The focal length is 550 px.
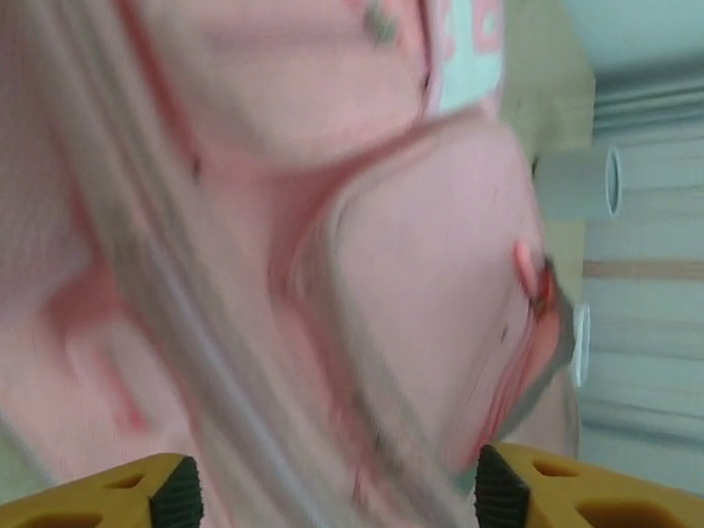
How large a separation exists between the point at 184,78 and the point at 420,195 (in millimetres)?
108

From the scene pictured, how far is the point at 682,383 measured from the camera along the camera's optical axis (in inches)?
28.86

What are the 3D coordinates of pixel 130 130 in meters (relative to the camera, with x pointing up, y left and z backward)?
(0.032, 0.053, -0.128)

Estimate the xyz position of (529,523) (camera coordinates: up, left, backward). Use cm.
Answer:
(-3.4, -2.3, -7.1)

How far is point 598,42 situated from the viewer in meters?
0.793

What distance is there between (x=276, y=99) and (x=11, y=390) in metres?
0.123

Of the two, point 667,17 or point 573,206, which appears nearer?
point 573,206

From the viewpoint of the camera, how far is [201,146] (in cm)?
14.7

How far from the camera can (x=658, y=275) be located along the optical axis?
0.779m

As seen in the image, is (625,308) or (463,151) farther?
(625,308)

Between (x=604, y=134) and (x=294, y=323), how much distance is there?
2.752 ft

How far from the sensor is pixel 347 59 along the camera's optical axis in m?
0.187

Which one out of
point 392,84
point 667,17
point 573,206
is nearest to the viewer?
point 392,84

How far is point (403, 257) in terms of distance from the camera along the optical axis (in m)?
0.207

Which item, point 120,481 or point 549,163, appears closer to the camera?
point 120,481

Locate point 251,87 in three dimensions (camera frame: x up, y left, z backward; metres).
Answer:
(0.049, 0.028, -0.150)

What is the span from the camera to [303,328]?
0.172 meters

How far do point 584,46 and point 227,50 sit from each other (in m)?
0.793

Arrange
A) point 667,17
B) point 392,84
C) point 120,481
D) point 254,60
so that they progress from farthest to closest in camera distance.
1. point 667,17
2. point 392,84
3. point 254,60
4. point 120,481

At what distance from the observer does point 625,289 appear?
31.54 inches

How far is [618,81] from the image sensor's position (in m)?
0.861

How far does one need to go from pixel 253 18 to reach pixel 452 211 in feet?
0.390
